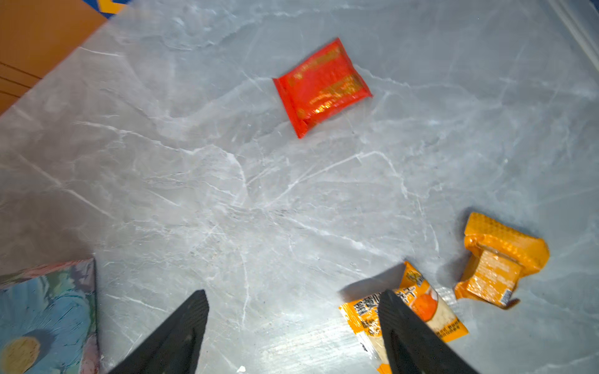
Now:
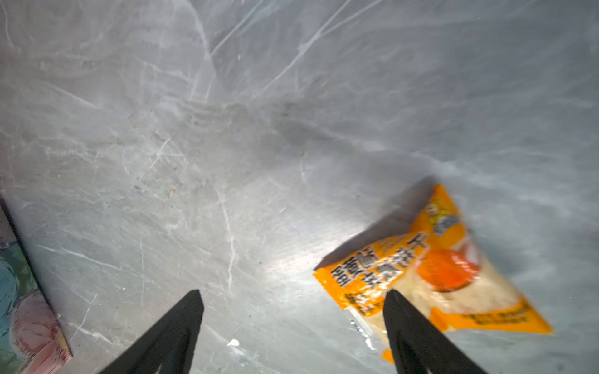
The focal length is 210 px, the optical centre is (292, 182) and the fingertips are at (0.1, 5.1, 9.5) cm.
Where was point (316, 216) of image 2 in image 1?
[297, 271]
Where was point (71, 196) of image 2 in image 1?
[144, 257]
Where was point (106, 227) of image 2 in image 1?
[164, 279]
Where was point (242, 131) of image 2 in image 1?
[259, 222]
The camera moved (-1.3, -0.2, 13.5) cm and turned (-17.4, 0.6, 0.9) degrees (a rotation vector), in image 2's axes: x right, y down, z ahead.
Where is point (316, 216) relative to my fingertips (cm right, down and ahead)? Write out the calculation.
Same point in image 1: (297, 271)
Lens distortion: small
With the camera's turn undone = (297, 271) rotated by (17.4, -0.6, -0.9) degrees = (295, 202)
Shift in x = 295 - 316 = -21 px
Pixels from centre = 295 - 292 = 3 px
Depth = (focal length * move right - pixels from centre * move ahead) / shift = (210 * (-1.3) - 3 * 13.5) / (-21) = (-273 - 40.5) / (-21) = -313.5 / (-21) = 14.9 cm
Right of the camera = (x - centre x) * depth / focal length = (316 - 292) * 14.9 / 210 = 1.7 cm
Down from the camera = (y - centre y) * depth / focal length = (216 - 182) * 14.9 / 210 = 2.4 cm
From the fingertips = (right, down, depth) - fingertips = (1.7, 2.4, 14.9) - (0.1, 5.1, 9.5) = (1.6, -2.7, 5.4) cm
Is that point where the fingertips would close? no
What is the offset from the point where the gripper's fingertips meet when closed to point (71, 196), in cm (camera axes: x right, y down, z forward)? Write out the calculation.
Same point in image 1: (144, 257)
Lens distortion: small
With the camera's turn undone = (144, 257) rotated by (17.4, -0.6, -0.9) degrees = (150, 193)
Shift in x = 150 - 71 = 79 px
Pixels from centre = 150 - 292 = -142 px
Depth = (focal length * move right - pixels from centre * move ahead) / shift = (210 * (-1.3) - (-142) * 13.5) / 79 = (-273 - (-1917)) / 79 = 1644 / 79 = 20.8 cm
Right of the camera = (x - centre x) * depth / focal length = (71 - 292) * 20.8 / 210 = -21.9 cm
Down from the camera = (y - centre y) * depth / focal length = (196 - 182) * 20.8 / 210 = 1.4 cm
From the fingertips = (right, down, depth) - fingertips = (-21.9, 1.4, 20.8) - (0.1, 5.1, 9.5) = (-22.0, -3.7, 11.3) cm
Is that point where the fingertips would close? no
